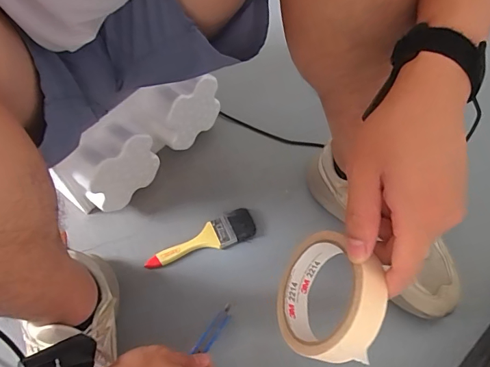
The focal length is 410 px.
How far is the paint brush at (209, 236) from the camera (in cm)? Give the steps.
Opposite edges: (144, 264), (254, 220)
True size across the line of sight ≈ 18.5 cm
Size in the image = √((254 - 144)² + (264 - 220)²) = 118 px
Depth = focal length · true size / size in the image = 410 · 18.5 / 118 = 64.3 cm
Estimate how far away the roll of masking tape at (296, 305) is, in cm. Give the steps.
Opposite edges: (332, 231), (332, 363)
True size across the line of sight ≈ 10.4 cm
Size in the image = 363 - 231 = 132 px
Depth = focal length · true size / size in the image = 410 · 10.4 / 132 = 32.3 cm
